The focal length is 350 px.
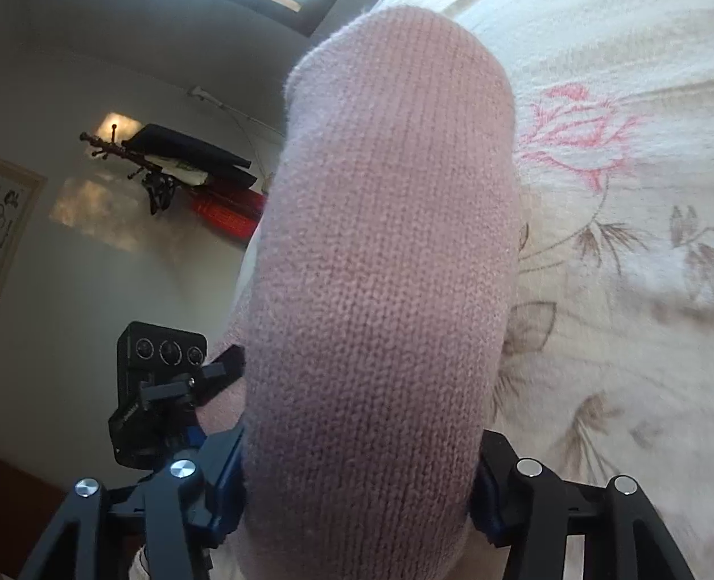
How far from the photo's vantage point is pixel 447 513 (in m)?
0.08

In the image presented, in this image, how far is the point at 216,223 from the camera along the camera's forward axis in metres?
1.93

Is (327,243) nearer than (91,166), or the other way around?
(327,243)

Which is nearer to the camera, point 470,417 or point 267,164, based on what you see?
point 470,417

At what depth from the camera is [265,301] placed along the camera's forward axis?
83 mm

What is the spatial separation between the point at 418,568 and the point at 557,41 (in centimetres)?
28.3

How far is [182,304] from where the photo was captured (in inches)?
77.53

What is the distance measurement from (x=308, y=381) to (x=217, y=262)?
7.269 ft

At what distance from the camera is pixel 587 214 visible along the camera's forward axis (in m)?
0.12

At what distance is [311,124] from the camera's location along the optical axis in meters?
0.09

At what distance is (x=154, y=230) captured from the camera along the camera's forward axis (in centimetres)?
188.3

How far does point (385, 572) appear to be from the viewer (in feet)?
0.23

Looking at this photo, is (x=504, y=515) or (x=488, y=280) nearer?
(x=504, y=515)

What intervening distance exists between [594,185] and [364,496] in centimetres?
14.8

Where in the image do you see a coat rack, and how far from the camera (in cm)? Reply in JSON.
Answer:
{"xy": [110, 148], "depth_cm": 153.4}

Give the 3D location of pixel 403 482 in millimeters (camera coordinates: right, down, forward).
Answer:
(11, 45, 73)

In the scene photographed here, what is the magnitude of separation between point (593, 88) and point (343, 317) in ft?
0.59

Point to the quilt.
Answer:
[668, 207]

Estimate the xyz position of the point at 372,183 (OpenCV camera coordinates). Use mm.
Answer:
(4, -25, 81)
